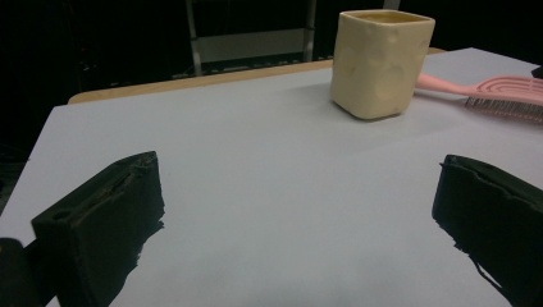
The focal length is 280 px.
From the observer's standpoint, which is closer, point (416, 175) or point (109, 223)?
point (109, 223)

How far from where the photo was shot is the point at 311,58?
1.90 meters

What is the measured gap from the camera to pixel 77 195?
0.06 metres

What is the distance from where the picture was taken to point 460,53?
22.92 inches

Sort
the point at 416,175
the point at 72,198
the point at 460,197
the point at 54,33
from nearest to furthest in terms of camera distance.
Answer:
the point at 72,198 → the point at 460,197 → the point at 416,175 → the point at 54,33

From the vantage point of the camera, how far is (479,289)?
16.9 centimetres

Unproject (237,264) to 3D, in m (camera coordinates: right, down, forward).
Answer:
(-0.022, 0.072, 0.182)

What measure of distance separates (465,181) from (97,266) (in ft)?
0.32

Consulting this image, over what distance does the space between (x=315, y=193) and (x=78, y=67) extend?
1.39 metres

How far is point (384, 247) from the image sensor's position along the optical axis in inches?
7.60

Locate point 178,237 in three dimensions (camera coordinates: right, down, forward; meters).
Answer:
(-0.067, 0.060, 0.198)

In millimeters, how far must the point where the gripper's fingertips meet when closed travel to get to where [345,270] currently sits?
101

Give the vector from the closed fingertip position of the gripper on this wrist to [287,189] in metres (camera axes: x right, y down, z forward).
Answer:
(0.004, 0.024, 0.126)

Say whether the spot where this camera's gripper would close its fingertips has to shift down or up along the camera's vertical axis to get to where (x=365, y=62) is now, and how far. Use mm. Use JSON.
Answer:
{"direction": "up", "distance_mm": 106}

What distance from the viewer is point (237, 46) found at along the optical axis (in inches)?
67.72

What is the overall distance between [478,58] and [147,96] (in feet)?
2.04

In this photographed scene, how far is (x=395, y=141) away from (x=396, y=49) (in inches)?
3.78

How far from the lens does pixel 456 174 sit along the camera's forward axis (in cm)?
8.3

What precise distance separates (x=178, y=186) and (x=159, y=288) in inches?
3.63

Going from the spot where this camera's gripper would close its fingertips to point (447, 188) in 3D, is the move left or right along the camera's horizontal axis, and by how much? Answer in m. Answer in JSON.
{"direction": "right", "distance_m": 0.046}

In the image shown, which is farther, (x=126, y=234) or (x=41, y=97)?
(x=41, y=97)

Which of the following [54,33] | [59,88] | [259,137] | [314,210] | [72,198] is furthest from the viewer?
[59,88]

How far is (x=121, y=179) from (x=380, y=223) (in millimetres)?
191

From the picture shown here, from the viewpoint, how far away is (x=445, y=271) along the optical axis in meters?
0.18

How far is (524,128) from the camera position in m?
0.33

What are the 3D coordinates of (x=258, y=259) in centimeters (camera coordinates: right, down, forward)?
(-0.9, 7.0, 18.5)
